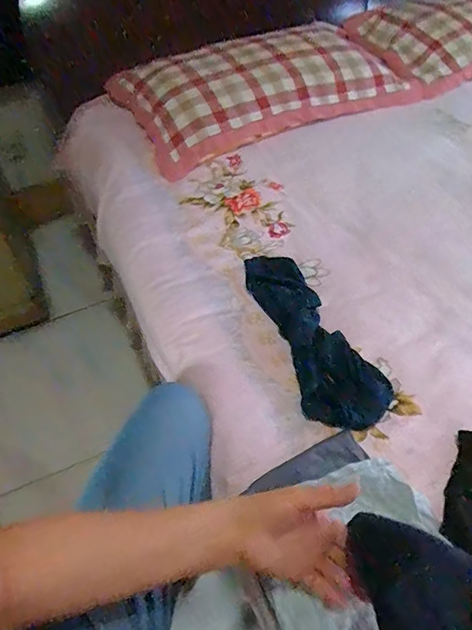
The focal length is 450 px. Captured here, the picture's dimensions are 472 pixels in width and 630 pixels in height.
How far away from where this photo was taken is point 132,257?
919 mm

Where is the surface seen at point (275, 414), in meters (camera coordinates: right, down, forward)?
(0.059, 0.149, 0.667)

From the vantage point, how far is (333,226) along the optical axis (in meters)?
0.90

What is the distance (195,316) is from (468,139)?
2.704ft

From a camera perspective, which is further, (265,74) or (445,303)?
(265,74)

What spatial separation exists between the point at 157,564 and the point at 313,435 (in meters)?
0.29

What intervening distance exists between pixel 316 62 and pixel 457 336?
2.435ft

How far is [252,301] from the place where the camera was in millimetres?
806

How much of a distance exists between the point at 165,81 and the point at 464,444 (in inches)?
43.28

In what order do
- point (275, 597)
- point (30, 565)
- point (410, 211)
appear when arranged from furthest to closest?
point (410, 211)
point (275, 597)
point (30, 565)

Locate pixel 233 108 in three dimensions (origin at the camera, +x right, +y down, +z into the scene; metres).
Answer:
(-0.005, -0.475, 1.030)

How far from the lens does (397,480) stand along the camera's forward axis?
1.869 ft

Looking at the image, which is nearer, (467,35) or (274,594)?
(274,594)

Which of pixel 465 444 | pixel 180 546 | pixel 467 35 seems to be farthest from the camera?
pixel 467 35

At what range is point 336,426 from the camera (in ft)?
2.14

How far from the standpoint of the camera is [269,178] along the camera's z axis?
1000mm

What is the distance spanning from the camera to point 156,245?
3.005ft

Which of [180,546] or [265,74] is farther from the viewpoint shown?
[265,74]

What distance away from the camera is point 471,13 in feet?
4.17

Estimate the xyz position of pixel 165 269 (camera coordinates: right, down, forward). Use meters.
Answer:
(-0.142, -0.090, 0.894)

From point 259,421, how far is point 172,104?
29.38 inches

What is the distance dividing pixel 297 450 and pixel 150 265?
1.557ft

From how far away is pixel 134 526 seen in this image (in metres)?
0.42
